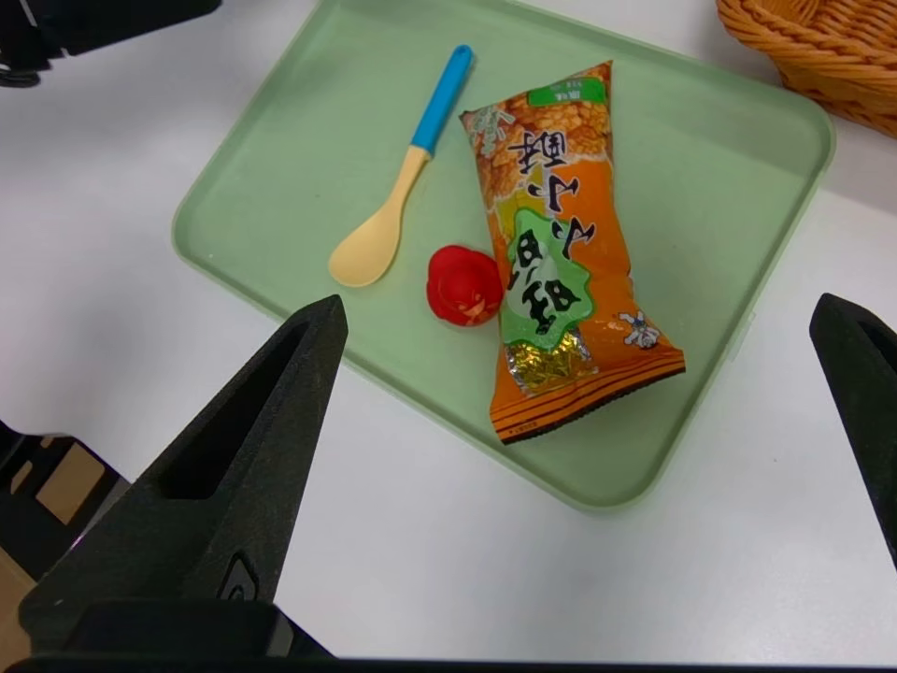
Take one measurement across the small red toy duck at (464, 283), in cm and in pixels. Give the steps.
Actual span ≈ 4.7 cm
Edges: (460, 326), (469, 248)
Span in pixels = sqrt((469 - 460)^2 + (326 - 248)^2) = 79 px
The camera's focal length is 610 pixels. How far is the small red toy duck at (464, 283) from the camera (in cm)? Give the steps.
Distance = focal length * actual span / span in pixels = 610 * 4.7 / 79 = 36.3 cm
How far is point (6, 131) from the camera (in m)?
0.523
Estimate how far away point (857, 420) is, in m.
0.101
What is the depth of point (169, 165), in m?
0.467
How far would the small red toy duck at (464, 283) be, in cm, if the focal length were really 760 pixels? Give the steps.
Distance = focal length * actual span / span in pixels = 760 * 4.7 / 79 = 45.2 cm
